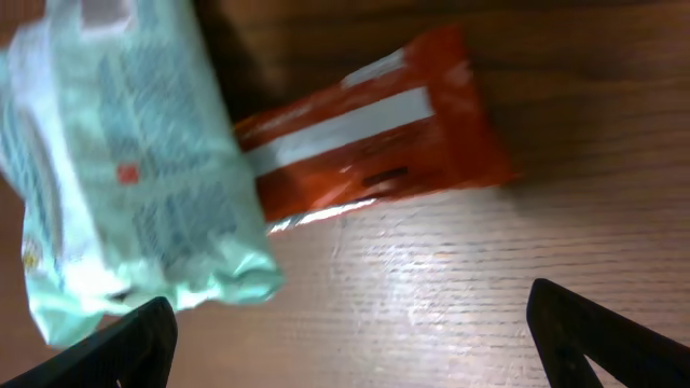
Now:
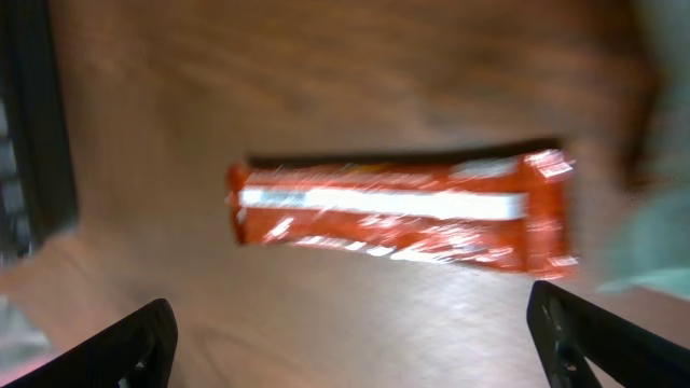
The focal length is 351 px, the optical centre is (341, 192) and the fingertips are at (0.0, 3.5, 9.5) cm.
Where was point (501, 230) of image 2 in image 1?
[419, 137]
